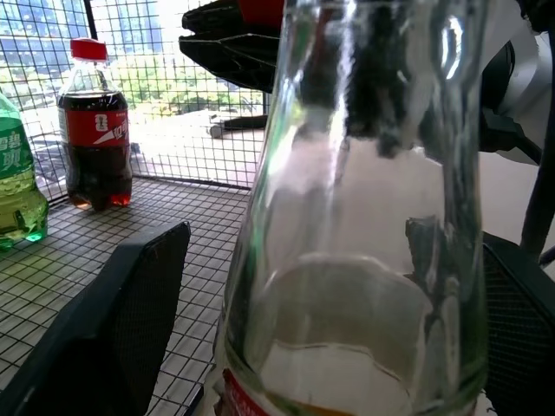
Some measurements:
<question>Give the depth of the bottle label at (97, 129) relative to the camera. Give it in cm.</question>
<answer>32.3</answer>
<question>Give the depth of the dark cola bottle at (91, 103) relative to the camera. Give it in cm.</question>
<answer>31.7</answer>
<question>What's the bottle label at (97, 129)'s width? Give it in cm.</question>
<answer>3.3</answer>
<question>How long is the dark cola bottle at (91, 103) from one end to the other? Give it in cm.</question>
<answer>16.4</answer>
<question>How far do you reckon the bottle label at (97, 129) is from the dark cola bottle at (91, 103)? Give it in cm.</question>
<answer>2.4</answer>
